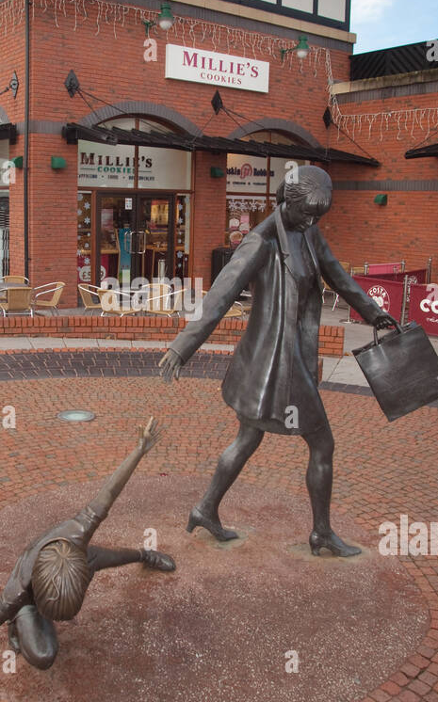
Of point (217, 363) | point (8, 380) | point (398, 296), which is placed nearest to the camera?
point (8, 380)

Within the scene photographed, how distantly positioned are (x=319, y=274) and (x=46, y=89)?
36.6 feet

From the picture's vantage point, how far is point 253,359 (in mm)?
4761

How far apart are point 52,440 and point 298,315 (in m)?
3.45

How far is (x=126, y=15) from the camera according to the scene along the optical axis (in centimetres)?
1515

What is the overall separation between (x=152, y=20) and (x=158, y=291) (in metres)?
6.12

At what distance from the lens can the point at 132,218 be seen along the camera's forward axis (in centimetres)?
1656

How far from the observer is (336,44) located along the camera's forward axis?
19.4 m

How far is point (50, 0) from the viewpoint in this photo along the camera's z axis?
1403 cm

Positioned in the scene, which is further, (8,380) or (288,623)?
(8,380)

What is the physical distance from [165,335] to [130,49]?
21.9 ft

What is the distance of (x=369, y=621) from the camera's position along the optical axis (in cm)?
433

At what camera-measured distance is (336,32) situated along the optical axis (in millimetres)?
19299

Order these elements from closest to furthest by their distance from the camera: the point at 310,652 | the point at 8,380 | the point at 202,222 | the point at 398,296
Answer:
the point at 310,652 → the point at 8,380 → the point at 398,296 → the point at 202,222

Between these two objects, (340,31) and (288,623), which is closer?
(288,623)

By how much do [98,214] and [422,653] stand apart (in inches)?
523

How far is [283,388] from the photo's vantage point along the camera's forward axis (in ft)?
15.3

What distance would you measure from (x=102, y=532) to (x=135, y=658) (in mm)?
1404

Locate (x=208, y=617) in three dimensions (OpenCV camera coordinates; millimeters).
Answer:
(-65, 1520, 4224)

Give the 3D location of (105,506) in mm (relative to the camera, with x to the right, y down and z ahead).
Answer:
(-565, 769, 3604)

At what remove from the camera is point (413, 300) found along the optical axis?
1432 centimetres

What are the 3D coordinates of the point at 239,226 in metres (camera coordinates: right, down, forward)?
(0.50, -3.16, 18.69)

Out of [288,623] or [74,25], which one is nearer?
[288,623]
